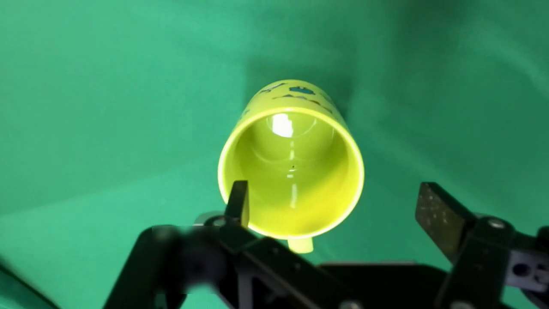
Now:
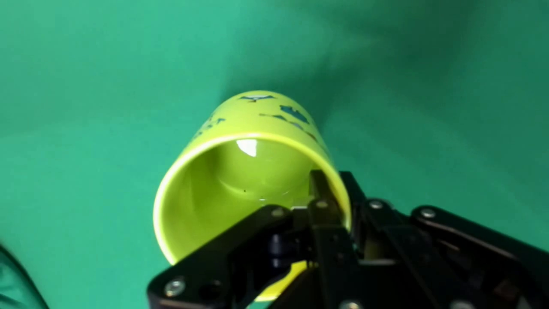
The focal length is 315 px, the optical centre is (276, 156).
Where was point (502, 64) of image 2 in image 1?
[475, 113]
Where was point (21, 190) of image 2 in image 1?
[61, 246]
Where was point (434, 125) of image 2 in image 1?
[422, 167]
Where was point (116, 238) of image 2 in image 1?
hidden
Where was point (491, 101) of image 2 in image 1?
[469, 144]
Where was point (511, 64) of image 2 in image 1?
[483, 113]
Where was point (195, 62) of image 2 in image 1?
[209, 131]
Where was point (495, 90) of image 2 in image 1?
[472, 135]
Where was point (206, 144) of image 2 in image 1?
moved
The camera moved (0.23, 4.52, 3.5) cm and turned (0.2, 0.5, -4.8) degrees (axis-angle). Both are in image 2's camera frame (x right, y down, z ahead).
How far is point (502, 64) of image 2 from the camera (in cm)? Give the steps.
Match in image 1: (475, 113)
Lens distortion: small
Without the rotation = (475, 113) rotated by (-0.2, -0.5, 4.8) degrees = (474, 131)
Parallax in y = 131 − 64 = 67 px
Pixels from centre = 131 − 156 = -25 px
Depth = (focal length × move down − pixels from centre × move ahead) ÷ parallax = (315 × 4.52 − (-25) × 3.5) ÷ 67 = (1423.8 − (-87.5)) ÷ 67 = 1511.3 ÷ 67 = 22.6 cm
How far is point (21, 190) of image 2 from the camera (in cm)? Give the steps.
Match in image 1: (61, 246)
Lens distortion: small
Without the rotation = (61, 246) rotated by (-0.2, -0.5, 4.8) degrees = (50, 229)
Parallax in y = 229 − 190 = 39 px
Pixels from centre = 229 − 156 = 73 px
Depth = (focal length × move down − pixels from centre × move ahead) ÷ parallax = (315 × 4.52 − 73 × 3.5) ÷ 39 = (1423.8 − 255.5) ÷ 39 = 1168.3 ÷ 39 = 30.0 cm
